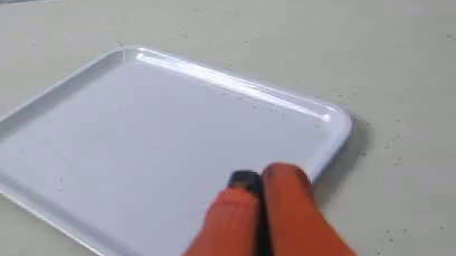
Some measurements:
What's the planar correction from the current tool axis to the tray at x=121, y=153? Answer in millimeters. Aligning the claw with the tray at x=121, y=153 in gripper coordinates takes 103 mm left and 139 mm down.
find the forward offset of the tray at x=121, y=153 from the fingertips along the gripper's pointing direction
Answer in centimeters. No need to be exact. In the gripper's forward direction, the gap from the tips to the tray at x=121, y=153 measures 27 cm.
